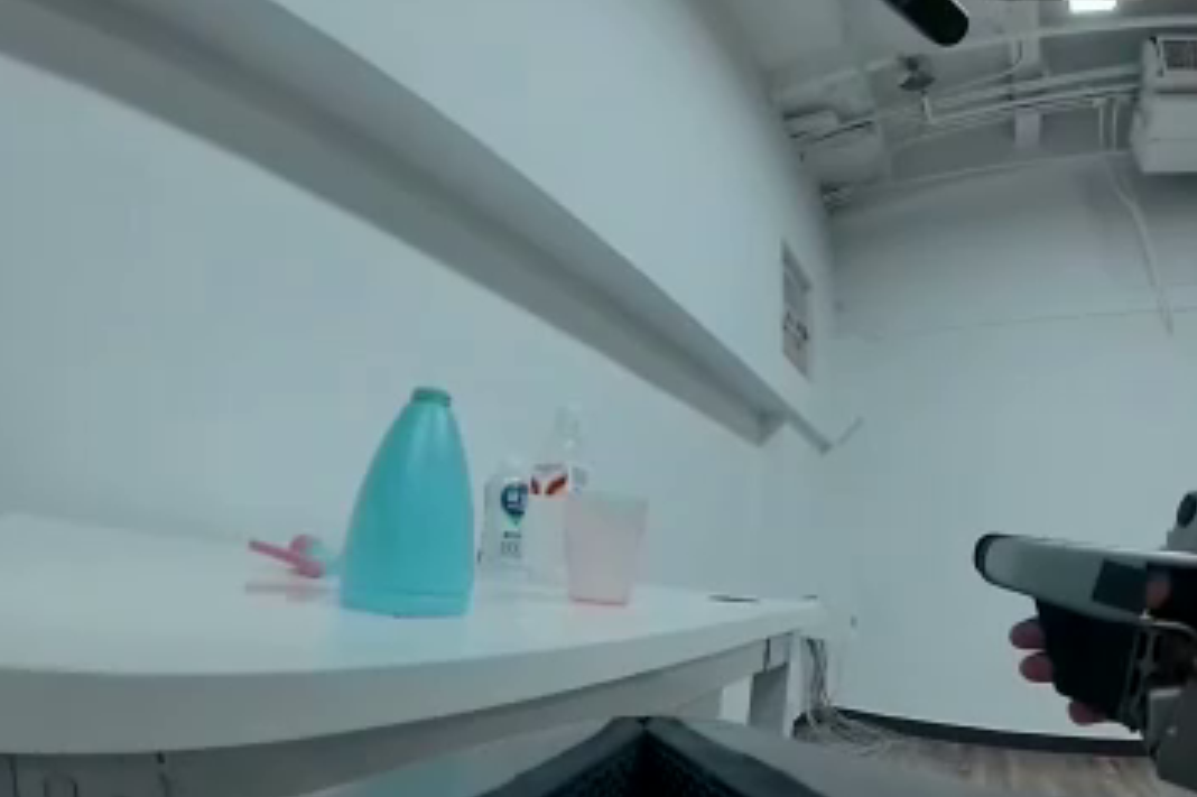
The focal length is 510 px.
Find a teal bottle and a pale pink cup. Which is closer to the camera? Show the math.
Teal bottle: pixel (408, 512), depth ~ 28.0 cm
Pale pink cup: pixel (606, 553), depth ~ 44.4 cm
Depths: 28.0 < 44.4
Closer to the camera: teal bottle
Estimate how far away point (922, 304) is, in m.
2.574
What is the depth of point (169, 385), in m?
0.550
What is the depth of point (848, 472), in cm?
265.1
